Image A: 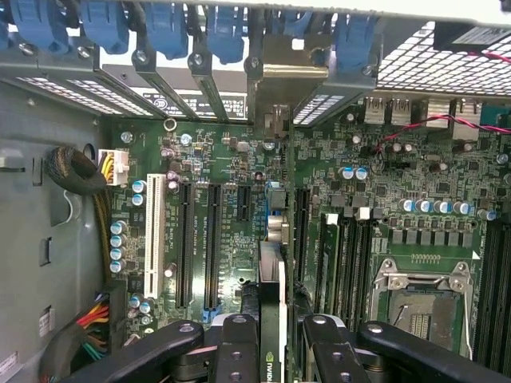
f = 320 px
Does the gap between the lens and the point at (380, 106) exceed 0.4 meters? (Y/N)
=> N
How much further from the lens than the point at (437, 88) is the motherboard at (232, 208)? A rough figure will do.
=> ~0.04 meters
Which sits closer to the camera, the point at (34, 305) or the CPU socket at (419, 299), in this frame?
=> The point at (34, 305)
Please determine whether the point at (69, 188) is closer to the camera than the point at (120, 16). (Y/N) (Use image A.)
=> N
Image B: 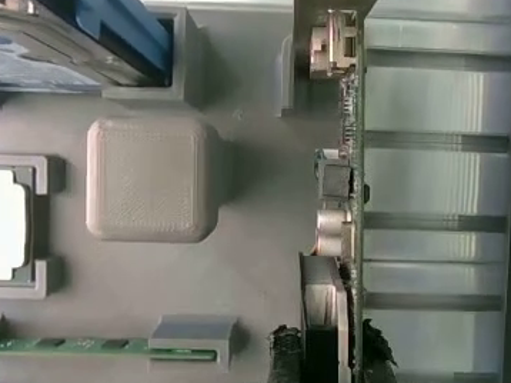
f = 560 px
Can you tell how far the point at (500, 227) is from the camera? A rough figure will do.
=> ~0.27 meters
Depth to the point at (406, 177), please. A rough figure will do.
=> ~0.27 meters
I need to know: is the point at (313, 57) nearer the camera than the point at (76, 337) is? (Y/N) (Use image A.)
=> Y
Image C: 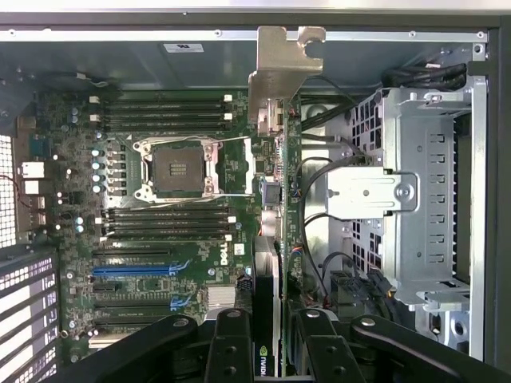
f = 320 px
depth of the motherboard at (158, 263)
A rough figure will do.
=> ~0.37 meters
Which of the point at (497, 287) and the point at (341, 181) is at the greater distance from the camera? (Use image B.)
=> The point at (497, 287)
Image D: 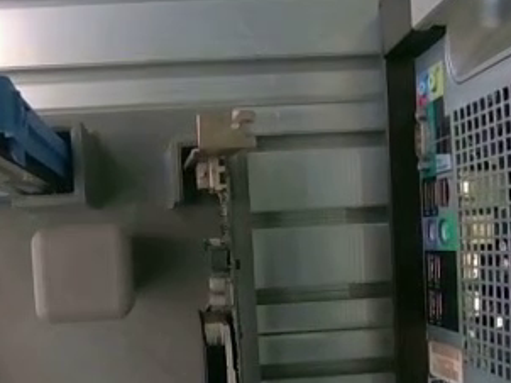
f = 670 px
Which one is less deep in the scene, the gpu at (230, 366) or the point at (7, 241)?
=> The gpu at (230, 366)
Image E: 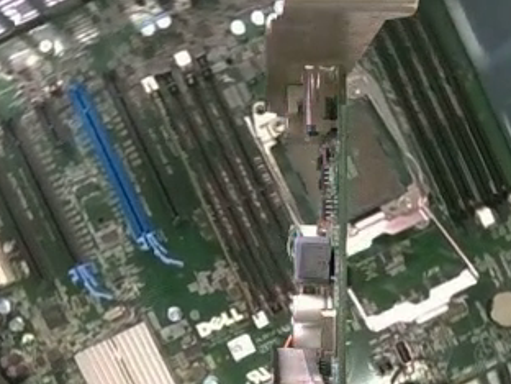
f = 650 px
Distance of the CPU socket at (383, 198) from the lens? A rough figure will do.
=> ~0.36 meters
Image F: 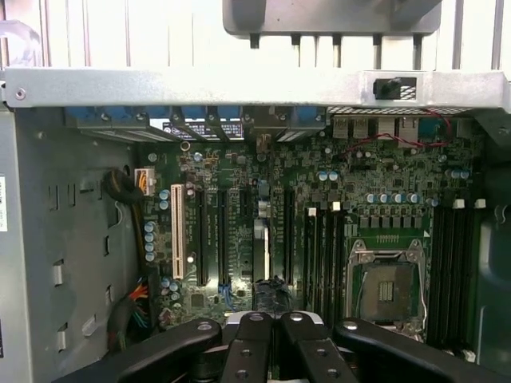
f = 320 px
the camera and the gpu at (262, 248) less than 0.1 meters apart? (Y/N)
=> N
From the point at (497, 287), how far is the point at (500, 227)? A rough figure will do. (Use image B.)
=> ~0.03 meters
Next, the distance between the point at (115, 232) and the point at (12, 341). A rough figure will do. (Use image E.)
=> ~0.08 meters
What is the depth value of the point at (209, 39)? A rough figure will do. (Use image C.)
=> ~0.22 meters
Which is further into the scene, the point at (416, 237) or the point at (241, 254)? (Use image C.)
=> The point at (241, 254)
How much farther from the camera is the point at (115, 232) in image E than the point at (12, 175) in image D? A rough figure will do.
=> 0.13 meters
